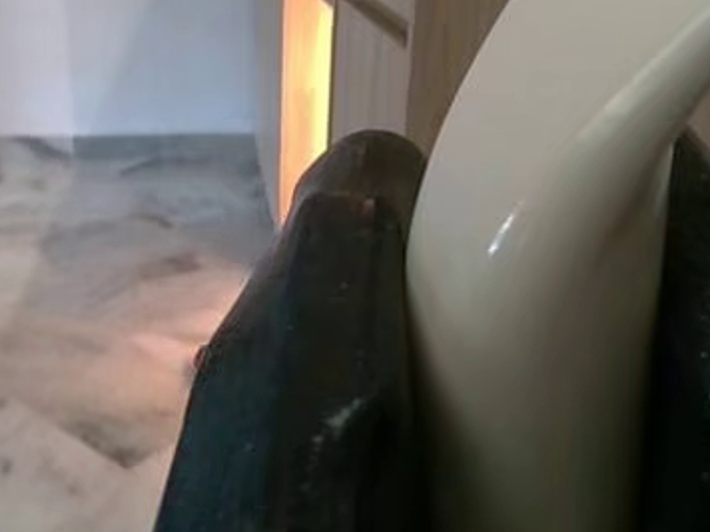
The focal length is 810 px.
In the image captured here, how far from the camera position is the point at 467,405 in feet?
0.20

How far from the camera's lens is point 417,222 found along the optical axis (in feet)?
0.21

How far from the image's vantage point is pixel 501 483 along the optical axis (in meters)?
0.06

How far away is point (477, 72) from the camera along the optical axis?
6.4 centimetres

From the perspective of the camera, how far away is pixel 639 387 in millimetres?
63

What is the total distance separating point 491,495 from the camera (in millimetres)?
64

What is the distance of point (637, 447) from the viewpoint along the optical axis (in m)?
0.07

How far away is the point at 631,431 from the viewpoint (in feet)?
0.21

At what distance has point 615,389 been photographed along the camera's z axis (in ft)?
0.20

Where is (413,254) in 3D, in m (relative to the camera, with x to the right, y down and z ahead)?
(0.005, -0.001, 0.066)

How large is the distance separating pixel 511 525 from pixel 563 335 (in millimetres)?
16

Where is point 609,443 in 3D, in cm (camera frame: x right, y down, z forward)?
(2.0, 1.4, 6.3)

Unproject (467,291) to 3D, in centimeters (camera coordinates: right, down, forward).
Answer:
(0.8, 0.2, 5.9)
